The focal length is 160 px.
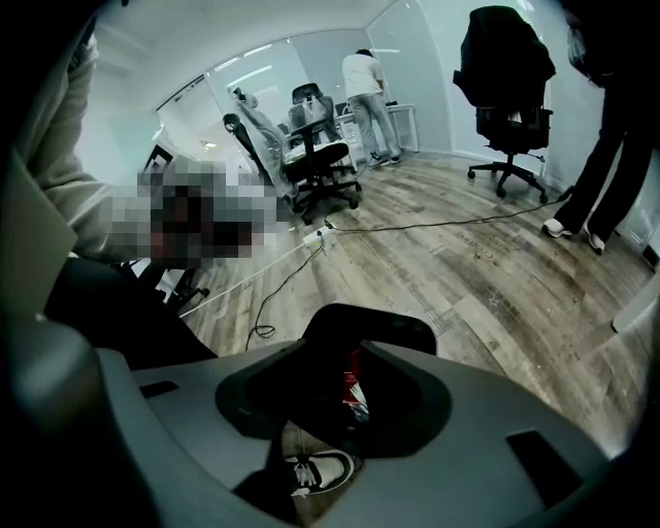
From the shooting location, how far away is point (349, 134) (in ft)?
5.950

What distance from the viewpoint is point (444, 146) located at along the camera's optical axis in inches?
60.46

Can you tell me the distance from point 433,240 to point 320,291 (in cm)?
57.6

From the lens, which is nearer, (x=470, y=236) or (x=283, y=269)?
(x=470, y=236)

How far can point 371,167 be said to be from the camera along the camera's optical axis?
6.048ft

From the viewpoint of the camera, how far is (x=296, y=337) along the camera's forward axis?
56.2 centimetres

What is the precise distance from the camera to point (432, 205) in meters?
0.841

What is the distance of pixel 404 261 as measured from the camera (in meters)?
0.633

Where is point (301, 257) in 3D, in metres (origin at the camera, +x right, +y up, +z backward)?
(-0.183, 0.054, -0.914)

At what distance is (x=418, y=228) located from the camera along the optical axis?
0.743m

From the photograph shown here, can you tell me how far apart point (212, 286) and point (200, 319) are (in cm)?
32.1

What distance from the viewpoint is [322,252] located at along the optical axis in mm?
875

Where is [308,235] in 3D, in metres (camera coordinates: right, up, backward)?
(-0.157, 0.206, -1.022)

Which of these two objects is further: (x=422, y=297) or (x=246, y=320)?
(x=246, y=320)

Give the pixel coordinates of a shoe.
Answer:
(316, 469)

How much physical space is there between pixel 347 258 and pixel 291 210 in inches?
44.97

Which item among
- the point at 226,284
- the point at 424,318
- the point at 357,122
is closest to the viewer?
the point at 424,318

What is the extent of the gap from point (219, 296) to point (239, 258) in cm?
40.7
